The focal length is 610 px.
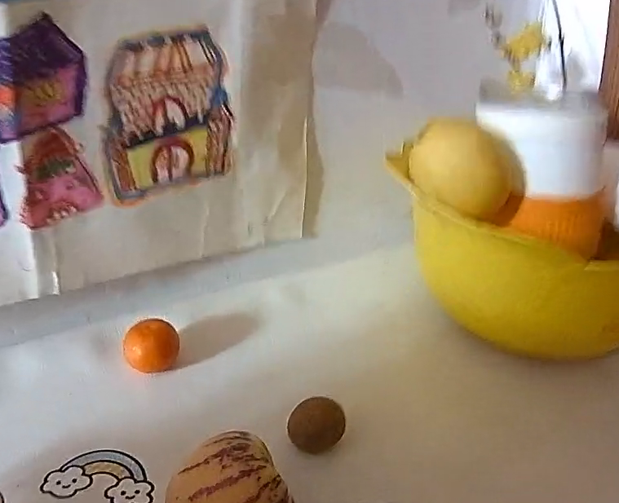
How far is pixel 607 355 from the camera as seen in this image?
37.2cm

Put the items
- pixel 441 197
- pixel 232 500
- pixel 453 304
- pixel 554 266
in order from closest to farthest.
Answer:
pixel 232 500, pixel 554 266, pixel 441 197, pixel 453 304

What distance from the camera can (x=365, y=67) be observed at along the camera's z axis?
411 millimetres

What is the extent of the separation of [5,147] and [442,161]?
9.28 inches

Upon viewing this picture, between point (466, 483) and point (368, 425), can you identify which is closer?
point (466, 483)

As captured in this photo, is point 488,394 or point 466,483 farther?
point 488,394

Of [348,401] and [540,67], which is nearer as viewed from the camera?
[348,401]

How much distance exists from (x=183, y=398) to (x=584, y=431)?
0.746 ft

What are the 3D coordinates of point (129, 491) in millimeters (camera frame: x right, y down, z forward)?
(-85, 112, 263)

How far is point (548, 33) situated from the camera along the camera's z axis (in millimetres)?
396

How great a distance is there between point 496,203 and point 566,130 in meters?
0.062

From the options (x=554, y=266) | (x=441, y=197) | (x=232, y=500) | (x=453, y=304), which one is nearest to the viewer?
(x=232, y=500)

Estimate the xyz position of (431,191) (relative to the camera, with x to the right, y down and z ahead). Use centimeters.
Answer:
(6.6, -3.4, 32.9)

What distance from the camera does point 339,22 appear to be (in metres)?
0.388

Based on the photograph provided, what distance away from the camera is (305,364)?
0.354m

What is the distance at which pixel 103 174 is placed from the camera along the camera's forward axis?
343mm

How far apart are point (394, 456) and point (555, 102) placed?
0.708ft

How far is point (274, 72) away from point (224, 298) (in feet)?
0.507

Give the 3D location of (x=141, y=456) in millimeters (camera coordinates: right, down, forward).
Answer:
(-84, 101, 284)

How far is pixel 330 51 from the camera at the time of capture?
1.293ft

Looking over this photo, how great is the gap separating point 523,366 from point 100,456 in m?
0.254

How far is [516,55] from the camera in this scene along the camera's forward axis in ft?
1.280

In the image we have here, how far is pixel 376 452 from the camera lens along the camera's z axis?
0.294 meters
